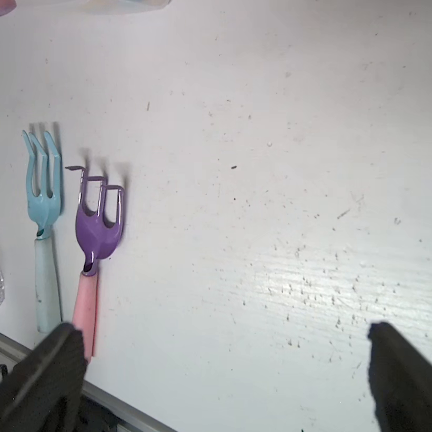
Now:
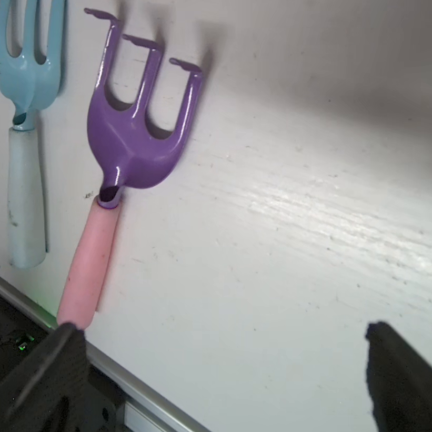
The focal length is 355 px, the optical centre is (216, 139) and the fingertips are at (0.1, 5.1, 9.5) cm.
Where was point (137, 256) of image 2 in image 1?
[110, 306]
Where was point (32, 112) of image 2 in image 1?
[47, 227]
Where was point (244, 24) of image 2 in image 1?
[137, 161]
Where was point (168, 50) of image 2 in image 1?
[109, 180]
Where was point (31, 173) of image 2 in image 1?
[48, 265]
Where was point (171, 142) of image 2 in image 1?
[116, 229]
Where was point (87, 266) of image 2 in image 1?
[81, 318]
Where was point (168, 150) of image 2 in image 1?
[115, 234]
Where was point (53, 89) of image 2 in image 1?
[58, 211]
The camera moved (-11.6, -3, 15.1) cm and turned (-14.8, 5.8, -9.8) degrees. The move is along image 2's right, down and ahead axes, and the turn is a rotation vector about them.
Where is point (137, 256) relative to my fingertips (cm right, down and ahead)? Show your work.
Same point in image 1: (110, 306)
Lens distortion: small
Without the rotation = (110, 306) rotated by (14.8, -5.8, 9.8) degrees = (61, 187)
Disparity in x = 61 − 137 = -76 px
Pixels from centre = 61 − 216 = -155 px
Depth = (focal length × move right − pixels from centre × move ahead) ÷ disparity = (355 × (-11.6) − (-155) × 15.1) ÷ (-76) = (-4118 − (-2340.5)) ÷ (-76) = -1777.5 ÷ (-76) = 23.4 cm
Right of the camera ≈ -5.2 cm
Down from the camera ≈ 7.2 cm
Offset = (right, down, depth) − fingertips = (-5.2, 7.2, 23.4) − (0.1, 5.1, 9.5) = (-5.3, 2.1, 13.9) cm
Is that point where the fingertips would close? no
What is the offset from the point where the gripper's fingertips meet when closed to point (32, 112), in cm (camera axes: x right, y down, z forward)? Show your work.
Same point in image 1: (47, 227)
Lens distortion: small
Without the rotation = (47, 227) rotated by (14.8, -5.8, 9.8) degrees = (-1, 102)
Disparity in x = -1 − 32 = -33 px
Pixels from centre = -1 − 216 = -217 px
Depth = (focal length × move right − pixels from centre × move ahead) ÷ disparity = (355 × (-11.6) − (-217) × 15.1) ÷ (-33) = (-4118 − (-3276.7)) ÷ (-33) = -841.3 ÷ (-33) = 25.5 cm
Right of the camera ≈ -13.3 cm
Down from the camera ≈ -1.8 cm
Offset = (right, down, depth) − fingertips = (-13.3, -1.8, 25.5) − (0.1, 5.1, 9.5) = (-13.4, -6.9, 16.0) cm
Is that point where the fingertips would close? no
